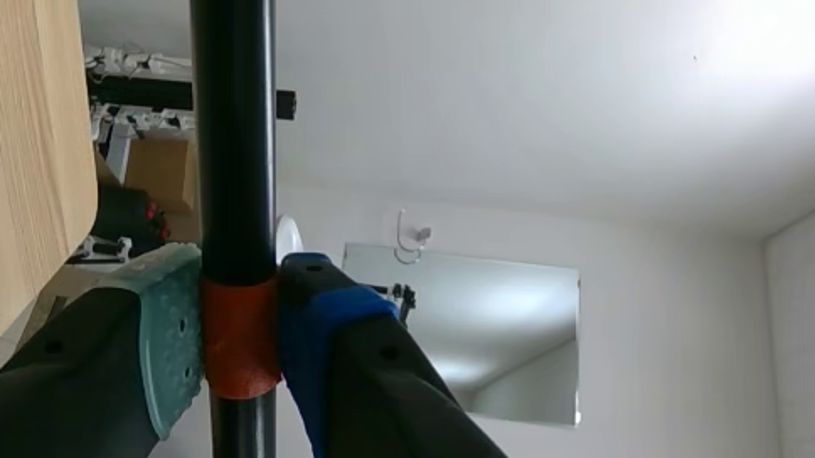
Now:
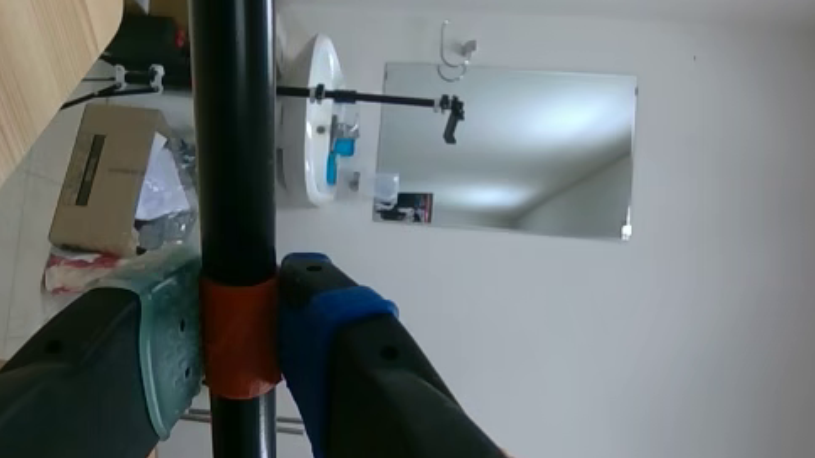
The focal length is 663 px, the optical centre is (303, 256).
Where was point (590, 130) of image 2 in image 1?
[538, 315]
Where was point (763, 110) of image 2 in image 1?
[696, 304]
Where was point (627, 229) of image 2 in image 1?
[577, 417]
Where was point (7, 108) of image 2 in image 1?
out of view
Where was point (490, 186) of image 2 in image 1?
[447, 361]
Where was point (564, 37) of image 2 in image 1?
[512, 229]
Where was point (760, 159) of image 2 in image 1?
[697, 350]
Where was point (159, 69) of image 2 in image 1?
[127, 242]
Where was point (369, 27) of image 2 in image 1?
[331, 209]
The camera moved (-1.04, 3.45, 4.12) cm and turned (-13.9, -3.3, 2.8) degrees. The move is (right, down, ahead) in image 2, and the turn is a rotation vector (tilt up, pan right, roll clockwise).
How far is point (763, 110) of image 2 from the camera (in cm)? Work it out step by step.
Same point in image 1: (696, 304)
Lens distortion: too large to triangulate
Depth ≈ 223.8 cm
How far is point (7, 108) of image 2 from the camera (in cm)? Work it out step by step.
Same point in image 1: out of view, so can't triangulate
Depth ≈ 43.7 cm
